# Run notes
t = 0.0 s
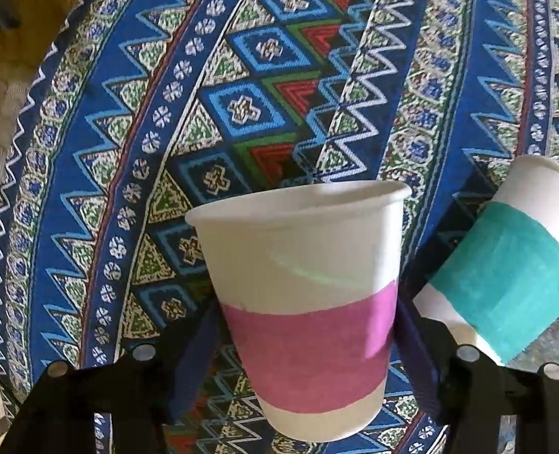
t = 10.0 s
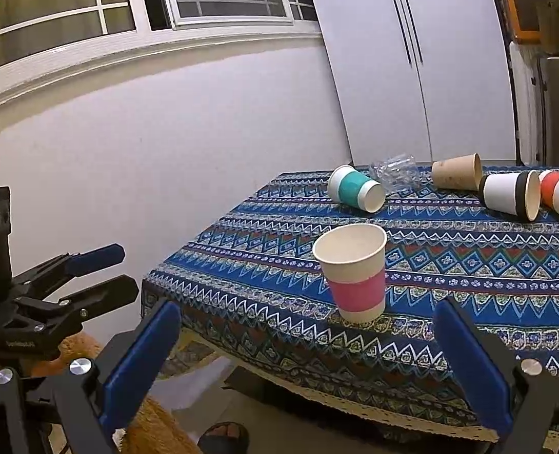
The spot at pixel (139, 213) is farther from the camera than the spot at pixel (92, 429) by 82.4 cm.
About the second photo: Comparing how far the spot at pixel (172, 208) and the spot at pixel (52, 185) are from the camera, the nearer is the spot at pixel (52, 185).
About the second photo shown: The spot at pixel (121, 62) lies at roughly 75.6 cm from the camera.
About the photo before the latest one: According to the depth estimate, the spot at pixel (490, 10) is 13.7 cm from the camera.
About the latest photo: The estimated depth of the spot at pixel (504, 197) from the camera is 37.5 cm.
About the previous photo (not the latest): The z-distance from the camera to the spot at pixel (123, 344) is 16.0 cm.
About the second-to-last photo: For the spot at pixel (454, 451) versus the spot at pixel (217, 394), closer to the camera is the spot at pixel (454, 451).
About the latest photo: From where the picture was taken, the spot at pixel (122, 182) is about 82.2 cm away.
